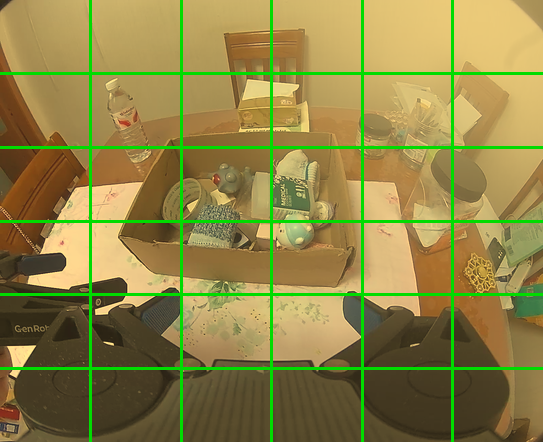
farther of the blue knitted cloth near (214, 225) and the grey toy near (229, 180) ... The grey toy.
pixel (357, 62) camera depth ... 99.5 cm.
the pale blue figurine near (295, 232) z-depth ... 31.3 cm.
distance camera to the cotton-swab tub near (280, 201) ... 33.0 cm.
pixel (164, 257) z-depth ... 31.0 cm.
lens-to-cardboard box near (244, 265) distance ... 29.7 cm.
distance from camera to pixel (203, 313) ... 33.3 cm.
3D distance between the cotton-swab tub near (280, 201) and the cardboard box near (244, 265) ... 9.7 cm.
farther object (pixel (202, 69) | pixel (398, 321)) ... Pixel (202, 69).
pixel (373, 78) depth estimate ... 105.0 cm.
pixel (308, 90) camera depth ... 118.3 cm.
